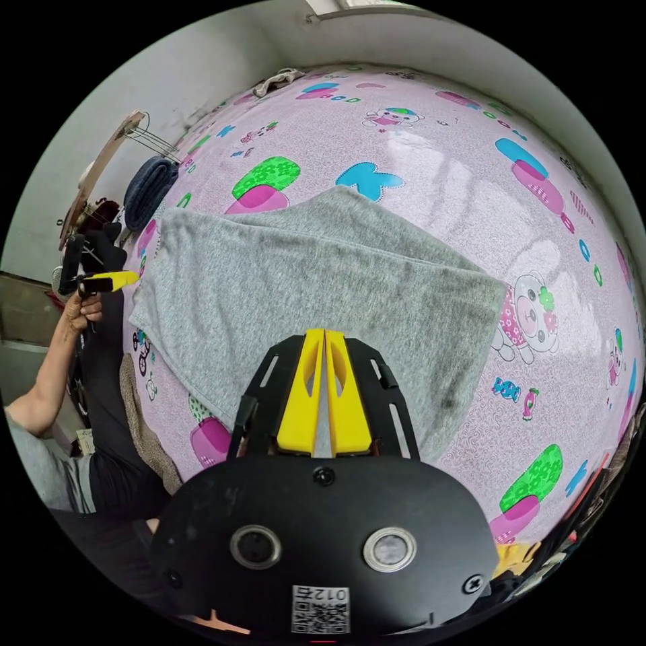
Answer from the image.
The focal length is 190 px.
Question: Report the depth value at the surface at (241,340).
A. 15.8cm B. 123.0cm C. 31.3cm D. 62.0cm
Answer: C.

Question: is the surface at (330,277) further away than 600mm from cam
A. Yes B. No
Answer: B.

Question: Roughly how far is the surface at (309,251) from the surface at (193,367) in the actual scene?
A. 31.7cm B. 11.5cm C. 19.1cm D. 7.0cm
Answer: A.

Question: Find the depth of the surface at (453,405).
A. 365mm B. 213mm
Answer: B.

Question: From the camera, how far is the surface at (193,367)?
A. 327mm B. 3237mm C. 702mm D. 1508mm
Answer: A.

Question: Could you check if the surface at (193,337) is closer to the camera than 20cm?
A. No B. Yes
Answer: A.

